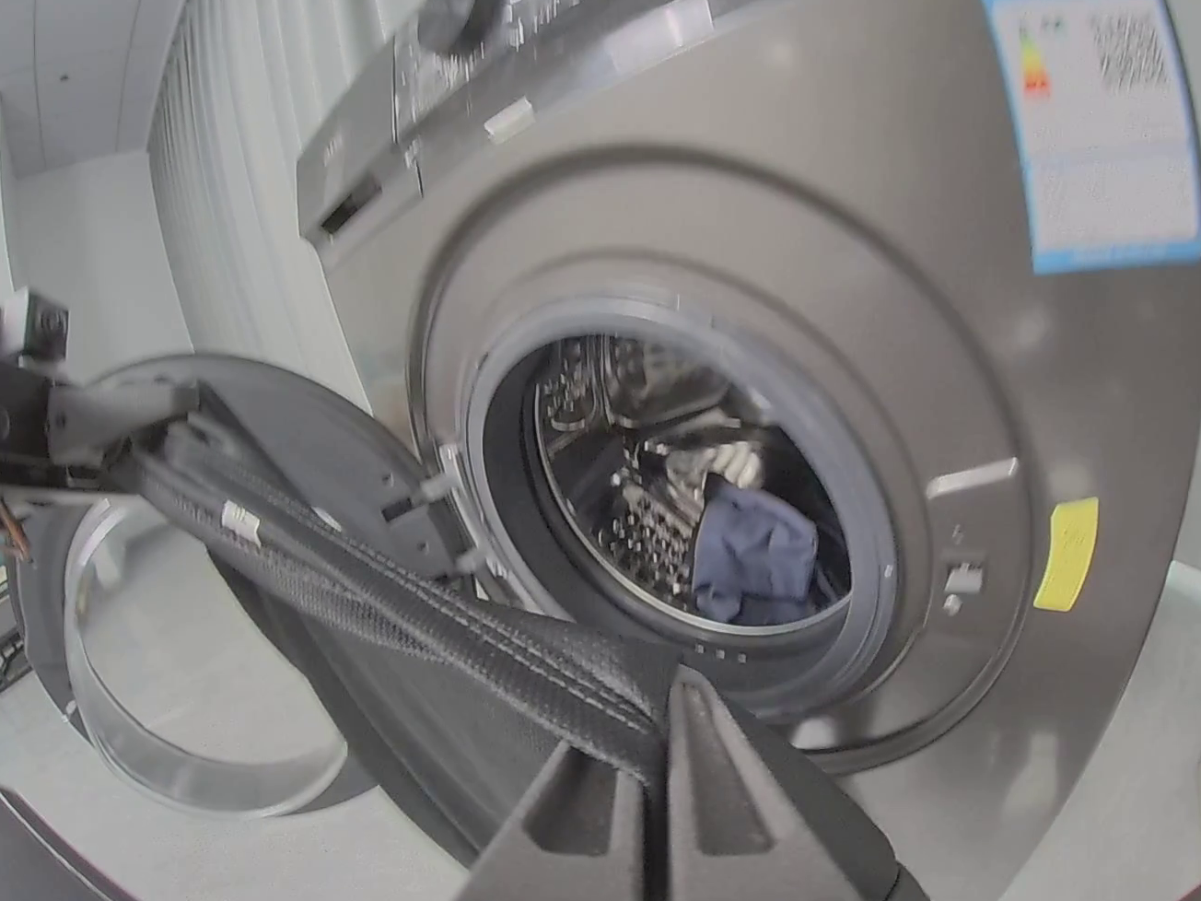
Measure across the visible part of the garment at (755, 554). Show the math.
True size ~ 11.2 cm
Edge pixels: (695, 550), (815, 559)
Apparent size = sqrt((815 - 695)**2 + (559 - 550)**2) = 120 px
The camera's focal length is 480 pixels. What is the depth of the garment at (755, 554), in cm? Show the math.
Distance = focal length * true size / apparent size = 480 * 11.2 / 120 = 44.8 cm
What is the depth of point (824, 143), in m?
0.157
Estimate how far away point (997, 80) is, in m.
0.116
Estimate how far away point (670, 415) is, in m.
0.627
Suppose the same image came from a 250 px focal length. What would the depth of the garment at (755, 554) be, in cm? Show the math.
Distance = focal length * true size / apparent size = 250 * 11.2 / 120 = 23.3 cm
